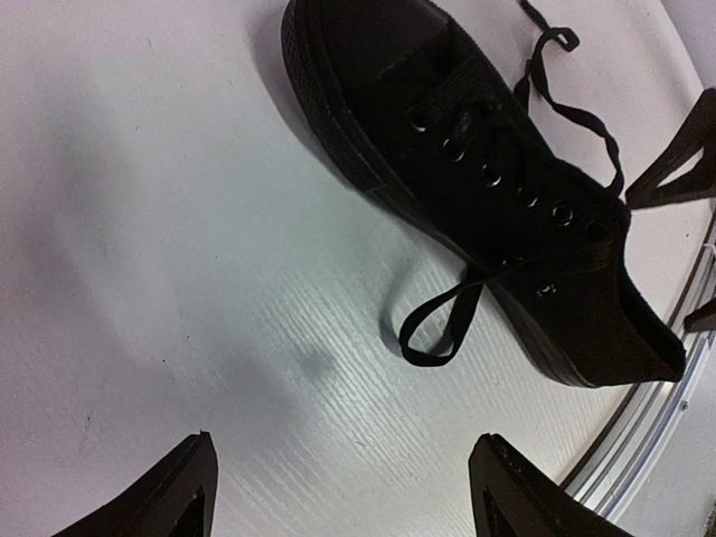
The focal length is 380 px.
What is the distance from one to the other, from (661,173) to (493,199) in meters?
0.108

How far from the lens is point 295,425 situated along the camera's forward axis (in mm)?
144

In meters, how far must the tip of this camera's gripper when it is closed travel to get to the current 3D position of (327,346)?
0.060

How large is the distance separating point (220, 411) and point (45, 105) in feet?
0.477

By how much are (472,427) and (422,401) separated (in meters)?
0.037

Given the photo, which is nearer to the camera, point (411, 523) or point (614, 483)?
point (411, 523)

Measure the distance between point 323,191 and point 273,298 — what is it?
0.155ft

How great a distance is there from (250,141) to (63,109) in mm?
83

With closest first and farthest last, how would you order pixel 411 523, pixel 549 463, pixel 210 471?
1. pixel 210 471
2. pixel 411 523
3. pixel 549 463

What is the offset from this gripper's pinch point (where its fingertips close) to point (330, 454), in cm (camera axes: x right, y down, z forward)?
(-0.8, 3.1, 5.5)

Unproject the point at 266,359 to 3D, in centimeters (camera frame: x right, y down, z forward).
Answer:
(-3.2, 3.8, 14.2)

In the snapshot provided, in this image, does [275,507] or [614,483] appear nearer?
[275,507]

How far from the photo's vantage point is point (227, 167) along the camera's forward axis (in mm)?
140

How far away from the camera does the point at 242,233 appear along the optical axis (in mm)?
141

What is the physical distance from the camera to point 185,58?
135 millimetres

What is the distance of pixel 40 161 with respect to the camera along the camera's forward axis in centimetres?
11.3

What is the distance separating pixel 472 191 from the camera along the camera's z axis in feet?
0.423

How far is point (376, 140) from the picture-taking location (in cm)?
12.4

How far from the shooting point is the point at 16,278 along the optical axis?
10.9 centimetres

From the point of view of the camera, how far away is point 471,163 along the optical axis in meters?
0.126

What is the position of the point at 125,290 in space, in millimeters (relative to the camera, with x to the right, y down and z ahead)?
(-83, 11, 125)

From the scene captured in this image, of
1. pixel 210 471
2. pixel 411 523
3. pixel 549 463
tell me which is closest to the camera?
pixel 210 471

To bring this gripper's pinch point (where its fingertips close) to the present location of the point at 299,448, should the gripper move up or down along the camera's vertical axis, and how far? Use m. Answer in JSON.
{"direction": "down", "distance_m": 0.025}

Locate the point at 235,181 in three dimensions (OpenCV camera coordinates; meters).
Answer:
(-0.044, -0.031, 0.141)

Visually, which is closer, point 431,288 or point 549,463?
point 431,288

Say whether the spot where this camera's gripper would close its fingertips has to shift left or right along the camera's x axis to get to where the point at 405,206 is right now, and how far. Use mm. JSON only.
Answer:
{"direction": "right", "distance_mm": 21}

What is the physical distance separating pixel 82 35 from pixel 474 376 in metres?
0.244
